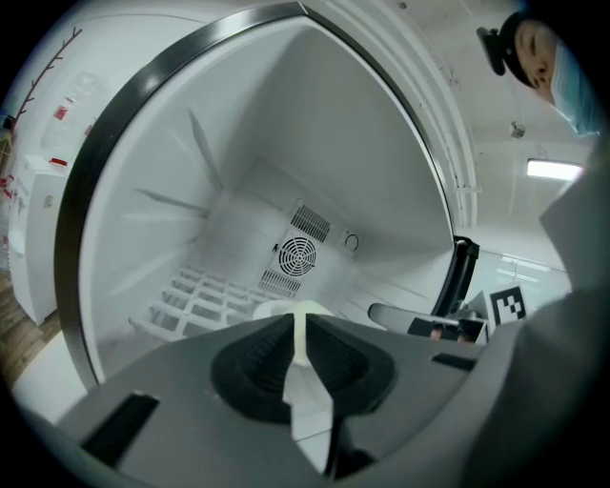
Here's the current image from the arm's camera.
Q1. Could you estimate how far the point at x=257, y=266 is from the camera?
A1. 25.7 centimeters

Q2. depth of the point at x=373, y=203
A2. 22.3 centimeters

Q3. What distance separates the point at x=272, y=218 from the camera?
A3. 25.5 centimeters

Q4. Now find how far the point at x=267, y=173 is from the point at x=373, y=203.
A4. 18.9 centimeters

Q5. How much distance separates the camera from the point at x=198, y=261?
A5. 20.7 centimeters

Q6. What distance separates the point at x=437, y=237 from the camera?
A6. 19.7 centimeters

